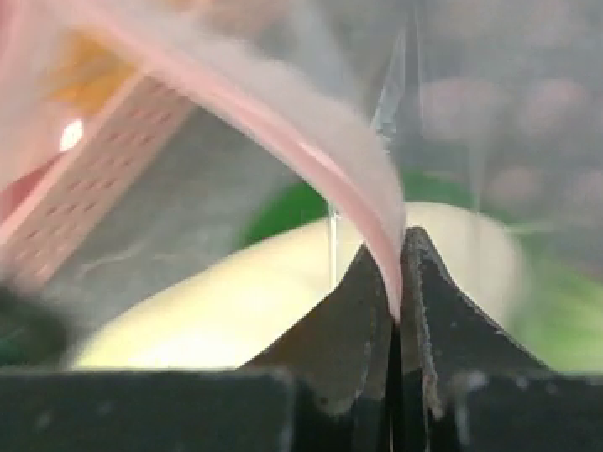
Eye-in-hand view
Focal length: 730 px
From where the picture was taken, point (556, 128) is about 32.1 cm away.
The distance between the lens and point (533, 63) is 32.4 cm.
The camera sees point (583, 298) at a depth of 30.5 cm.
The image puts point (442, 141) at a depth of 33.0 cm.
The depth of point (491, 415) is 3.3 cm.
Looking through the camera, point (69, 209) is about 35.0 cm away.
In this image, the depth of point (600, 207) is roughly 31.7 cm.
